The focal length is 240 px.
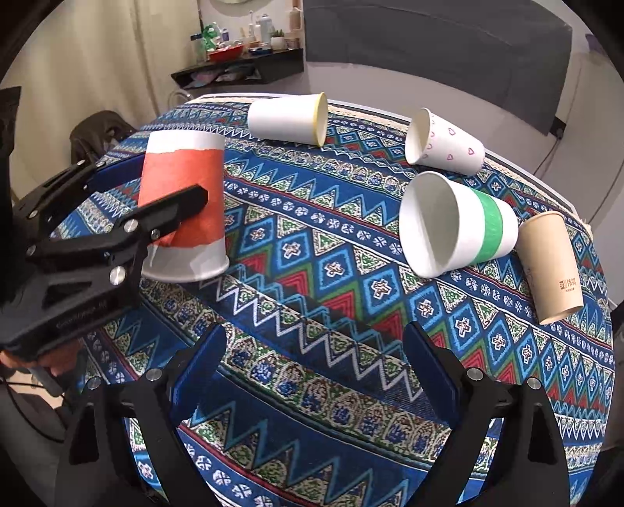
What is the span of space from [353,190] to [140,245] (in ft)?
0.64

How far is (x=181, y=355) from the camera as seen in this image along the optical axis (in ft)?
0.26

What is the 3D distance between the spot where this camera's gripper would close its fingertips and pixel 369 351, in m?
0.04

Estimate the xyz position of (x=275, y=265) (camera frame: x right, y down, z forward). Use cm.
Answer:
(-2.7, 0.4, 18.1)

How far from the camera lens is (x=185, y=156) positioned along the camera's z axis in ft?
0.38

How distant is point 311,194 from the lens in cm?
22.9

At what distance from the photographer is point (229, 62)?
0.76 metres

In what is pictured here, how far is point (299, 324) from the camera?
0.503 ft

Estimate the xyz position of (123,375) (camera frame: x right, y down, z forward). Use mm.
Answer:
(-142, 87, 123)

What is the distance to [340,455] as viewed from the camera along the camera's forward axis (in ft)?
0.34

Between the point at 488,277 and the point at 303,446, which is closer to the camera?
the point at 303,446

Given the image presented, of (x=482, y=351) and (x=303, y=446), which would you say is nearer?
(x=303, y=446)

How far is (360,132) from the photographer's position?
313 mm

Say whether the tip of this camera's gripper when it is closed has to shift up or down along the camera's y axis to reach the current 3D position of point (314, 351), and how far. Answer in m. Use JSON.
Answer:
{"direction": "down", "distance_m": 0.021}

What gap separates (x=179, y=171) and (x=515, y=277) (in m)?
0.28

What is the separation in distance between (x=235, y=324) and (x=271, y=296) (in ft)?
0.10

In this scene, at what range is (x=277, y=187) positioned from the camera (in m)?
0.23

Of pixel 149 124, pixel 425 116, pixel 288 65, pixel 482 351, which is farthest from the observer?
pixel 288 65

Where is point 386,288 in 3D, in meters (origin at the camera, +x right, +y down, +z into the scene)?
(0.054, 0.021, 0.167)

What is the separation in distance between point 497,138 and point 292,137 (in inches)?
39.28

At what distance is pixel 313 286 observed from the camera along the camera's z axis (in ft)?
0.56

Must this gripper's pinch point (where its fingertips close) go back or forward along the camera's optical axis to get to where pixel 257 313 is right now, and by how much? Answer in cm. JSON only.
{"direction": "forward", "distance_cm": 2.8}

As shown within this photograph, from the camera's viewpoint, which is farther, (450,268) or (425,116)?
(425,116)

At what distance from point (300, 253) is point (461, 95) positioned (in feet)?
3.33

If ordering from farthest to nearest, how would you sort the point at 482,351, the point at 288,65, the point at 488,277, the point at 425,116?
the point at 288,65
the point at 425,116
the point at 488,277
the point at 482,351

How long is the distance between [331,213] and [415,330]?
0.454 feet

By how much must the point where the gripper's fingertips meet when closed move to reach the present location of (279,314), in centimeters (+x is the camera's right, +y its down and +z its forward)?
(-2.3, 0.0, 2.8)
